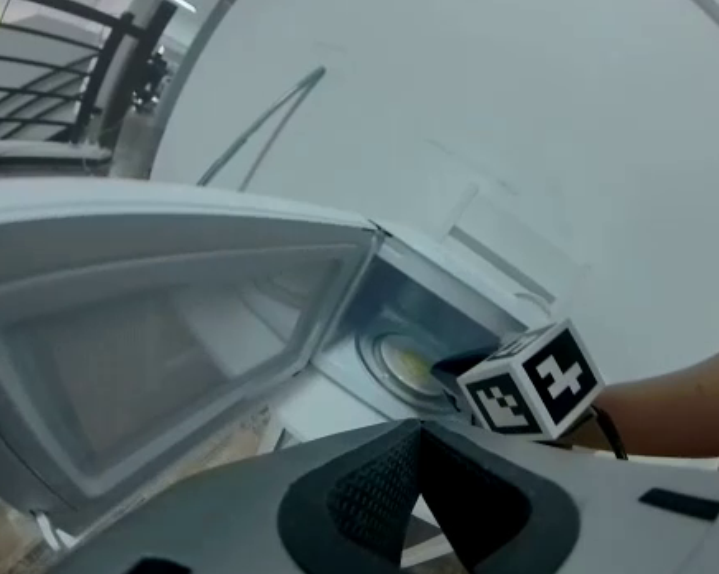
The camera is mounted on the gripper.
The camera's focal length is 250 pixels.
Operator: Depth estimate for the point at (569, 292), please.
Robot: 46.0 centimetres
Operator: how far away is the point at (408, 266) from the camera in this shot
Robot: 29.5 centimetres
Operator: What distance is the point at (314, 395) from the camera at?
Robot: 36.1 centimetres
